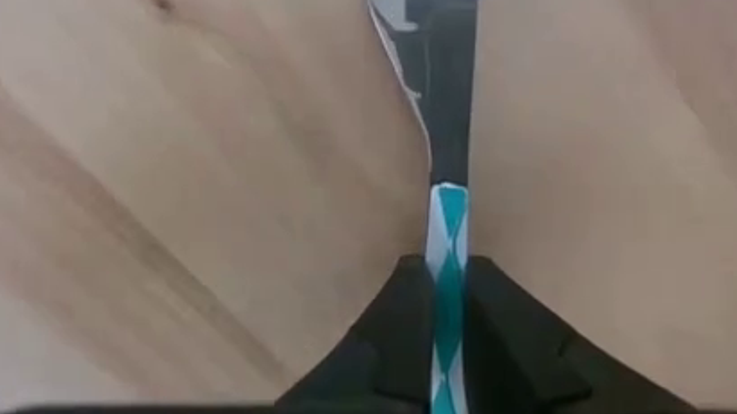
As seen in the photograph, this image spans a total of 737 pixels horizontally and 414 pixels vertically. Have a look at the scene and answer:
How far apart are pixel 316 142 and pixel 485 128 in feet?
0.100

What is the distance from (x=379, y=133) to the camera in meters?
0.101

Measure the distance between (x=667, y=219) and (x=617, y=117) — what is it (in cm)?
2.4

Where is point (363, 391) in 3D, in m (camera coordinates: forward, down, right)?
(0.057, 0.018, 0.000)

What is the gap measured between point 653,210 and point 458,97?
0.046 metres

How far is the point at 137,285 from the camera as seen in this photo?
10.4 cm

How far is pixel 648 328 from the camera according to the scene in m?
0.117

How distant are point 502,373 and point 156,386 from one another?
68 mm

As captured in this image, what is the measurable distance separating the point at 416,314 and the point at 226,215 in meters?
0.043

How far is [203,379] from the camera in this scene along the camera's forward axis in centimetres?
10.9

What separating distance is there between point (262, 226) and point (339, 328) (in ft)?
0.081

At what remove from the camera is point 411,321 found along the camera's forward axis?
0.244ft

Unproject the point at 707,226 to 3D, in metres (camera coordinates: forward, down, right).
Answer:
(0.113, 0.004, 0.068)

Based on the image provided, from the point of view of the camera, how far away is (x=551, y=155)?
106 mm

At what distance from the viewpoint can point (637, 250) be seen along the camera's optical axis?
0.368ft

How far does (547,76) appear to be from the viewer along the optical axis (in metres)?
0.102

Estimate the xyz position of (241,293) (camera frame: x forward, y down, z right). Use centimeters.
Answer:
(10.6, 1.6, -2.3)

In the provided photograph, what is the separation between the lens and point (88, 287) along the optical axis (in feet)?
0.338
